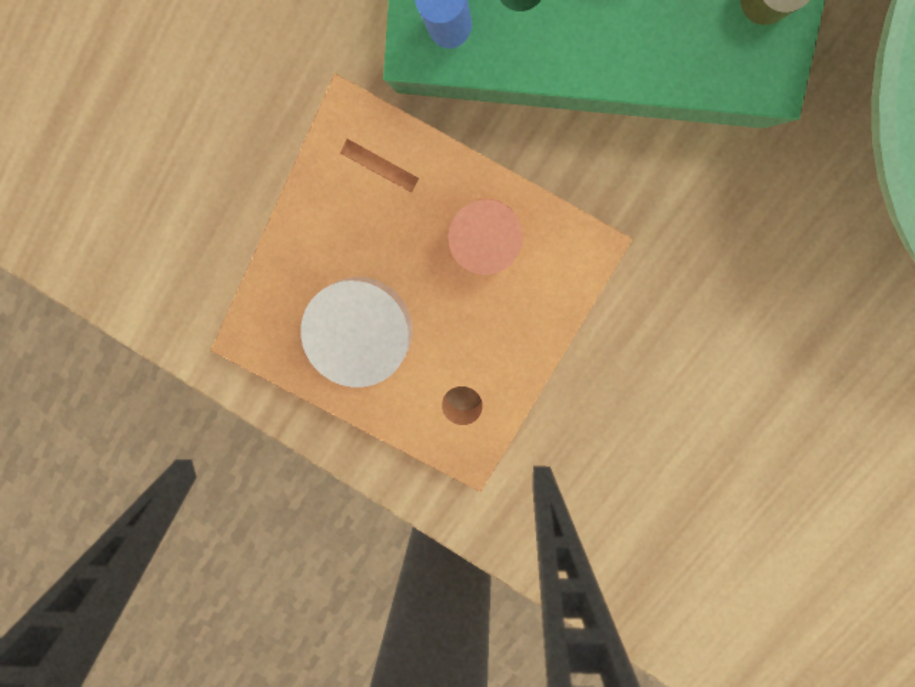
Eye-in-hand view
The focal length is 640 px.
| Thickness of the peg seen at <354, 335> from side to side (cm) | 4.2 |
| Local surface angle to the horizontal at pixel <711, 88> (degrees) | 0 |
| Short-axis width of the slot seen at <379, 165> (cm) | 0.6 |
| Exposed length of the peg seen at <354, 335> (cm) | 1.1 |
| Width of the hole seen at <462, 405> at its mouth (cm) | 1.7 |
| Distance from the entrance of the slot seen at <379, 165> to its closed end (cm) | 0.7 |
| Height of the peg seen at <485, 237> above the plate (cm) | 2.6 |
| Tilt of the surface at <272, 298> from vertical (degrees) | 90 |
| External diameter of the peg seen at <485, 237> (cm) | 2.6 |
